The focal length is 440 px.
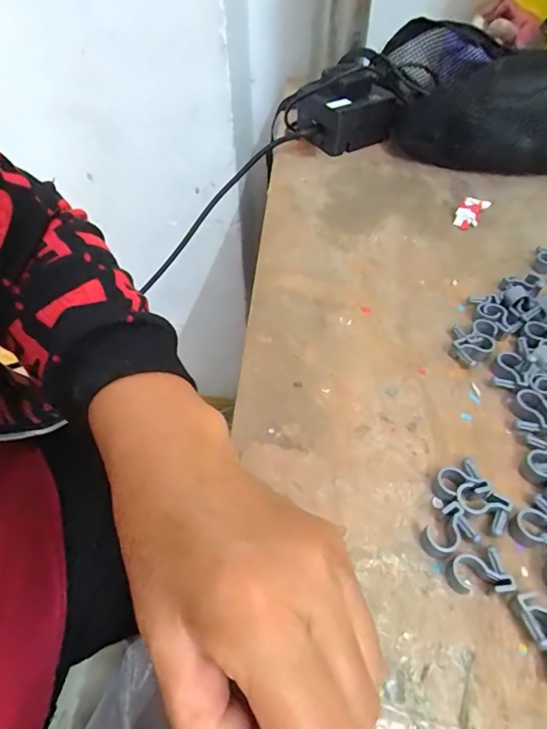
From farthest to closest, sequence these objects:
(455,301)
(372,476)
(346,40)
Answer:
(346,40)
(455,301)
(372,476)

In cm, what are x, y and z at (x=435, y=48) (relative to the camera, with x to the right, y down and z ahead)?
(17.9, -34.9, 48.4)

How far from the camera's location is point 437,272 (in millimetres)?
332

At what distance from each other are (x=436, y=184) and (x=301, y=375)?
274 mm

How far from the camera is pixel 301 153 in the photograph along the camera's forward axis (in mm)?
460

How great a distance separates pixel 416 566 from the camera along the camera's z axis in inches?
7.87

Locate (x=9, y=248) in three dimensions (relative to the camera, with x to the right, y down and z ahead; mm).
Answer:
(-142, -62, 236)

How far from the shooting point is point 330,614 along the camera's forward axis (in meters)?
0.131

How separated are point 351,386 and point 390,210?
0.199 metres

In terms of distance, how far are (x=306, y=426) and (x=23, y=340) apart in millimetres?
159

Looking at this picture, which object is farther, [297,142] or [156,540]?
[297,142]

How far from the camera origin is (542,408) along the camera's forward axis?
244 mm

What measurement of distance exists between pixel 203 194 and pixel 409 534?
54.6 cm

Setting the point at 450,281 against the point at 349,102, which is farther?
the point at 349,102

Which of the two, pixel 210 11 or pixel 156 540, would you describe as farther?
pixel 210 11

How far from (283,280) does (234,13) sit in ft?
1.588

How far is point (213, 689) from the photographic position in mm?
141

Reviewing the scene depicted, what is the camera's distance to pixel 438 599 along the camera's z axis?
0.192m

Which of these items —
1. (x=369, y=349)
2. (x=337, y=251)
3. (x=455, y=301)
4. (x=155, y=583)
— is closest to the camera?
(x=155, y=583)

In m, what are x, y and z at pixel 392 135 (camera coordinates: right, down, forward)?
(0.129, -0.247, 0.472)

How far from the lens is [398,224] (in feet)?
1.224

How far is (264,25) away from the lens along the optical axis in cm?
56.5

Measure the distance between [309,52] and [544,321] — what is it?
0.460 m
